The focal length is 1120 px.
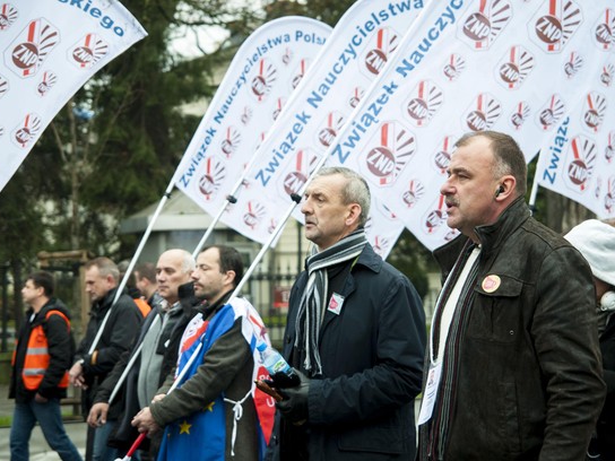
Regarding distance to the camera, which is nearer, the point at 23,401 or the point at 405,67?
the point at 405,67

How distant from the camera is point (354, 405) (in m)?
4.69

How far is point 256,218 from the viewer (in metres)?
9.42

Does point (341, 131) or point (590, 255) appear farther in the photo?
point (341, 131)

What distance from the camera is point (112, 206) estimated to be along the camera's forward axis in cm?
2445

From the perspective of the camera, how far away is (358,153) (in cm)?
707

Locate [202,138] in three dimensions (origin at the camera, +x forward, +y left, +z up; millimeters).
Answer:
(9683, 904, 797)

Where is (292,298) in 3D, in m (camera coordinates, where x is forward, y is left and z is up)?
(5.28, 0.07, -0.32)

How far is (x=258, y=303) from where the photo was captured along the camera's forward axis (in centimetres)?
1860

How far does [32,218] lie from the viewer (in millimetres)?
21503

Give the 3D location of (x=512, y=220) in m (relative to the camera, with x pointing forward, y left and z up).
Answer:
(3.61, -0.66, 0.03)

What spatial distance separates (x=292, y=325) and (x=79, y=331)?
1234 cm

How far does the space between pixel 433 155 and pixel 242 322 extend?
5.93 feet

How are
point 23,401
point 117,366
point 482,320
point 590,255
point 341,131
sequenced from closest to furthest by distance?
point 482,320, point 590,255, point 341,131, point 117,366, point 23,401

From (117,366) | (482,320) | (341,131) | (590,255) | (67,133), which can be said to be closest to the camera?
(482,320)

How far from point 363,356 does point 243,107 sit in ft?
17.3

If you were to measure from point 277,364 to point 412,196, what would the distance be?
2.71 meters

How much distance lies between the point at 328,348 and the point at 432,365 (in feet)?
3.82

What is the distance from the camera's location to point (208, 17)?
1985cm

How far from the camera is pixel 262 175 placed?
8.83m

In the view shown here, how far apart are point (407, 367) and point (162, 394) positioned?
1.94 m

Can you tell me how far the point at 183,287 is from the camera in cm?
699

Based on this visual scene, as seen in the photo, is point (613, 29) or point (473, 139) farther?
point (613, 29)
